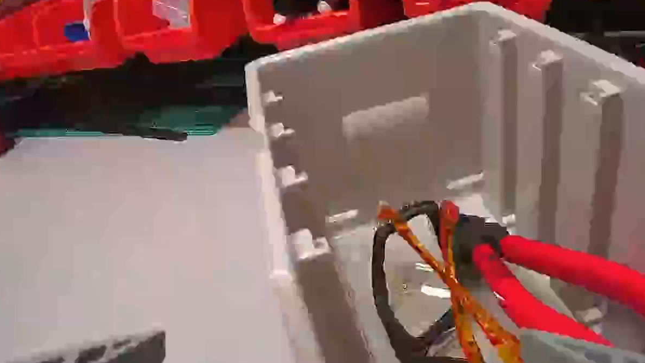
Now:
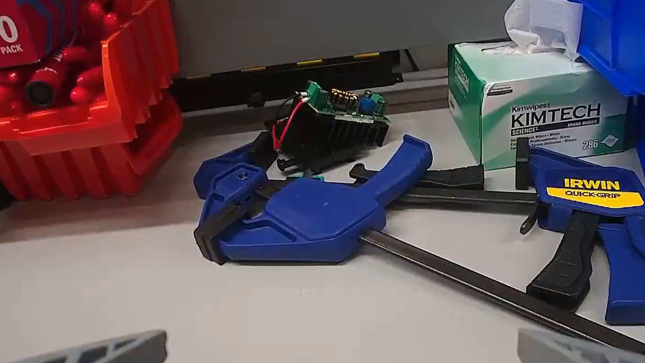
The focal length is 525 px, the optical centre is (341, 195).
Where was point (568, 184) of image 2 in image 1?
out of view
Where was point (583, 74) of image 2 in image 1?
out of view
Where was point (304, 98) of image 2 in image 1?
out of view
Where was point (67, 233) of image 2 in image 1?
hidden
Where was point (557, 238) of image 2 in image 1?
out of view
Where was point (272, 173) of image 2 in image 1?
hidden
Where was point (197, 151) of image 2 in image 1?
hidden
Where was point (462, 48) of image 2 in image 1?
out of view
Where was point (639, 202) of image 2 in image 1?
out of view
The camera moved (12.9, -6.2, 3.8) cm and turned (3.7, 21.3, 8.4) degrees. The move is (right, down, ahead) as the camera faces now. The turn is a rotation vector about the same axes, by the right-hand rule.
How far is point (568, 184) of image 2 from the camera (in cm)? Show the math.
Same point in image 1: out of view, so can't triangulate
Depth ≈ 34.4 cm
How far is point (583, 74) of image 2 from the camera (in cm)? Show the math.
Same point in image 1: out of view, so can't triangulate
Depth ≈ 37.9 cm
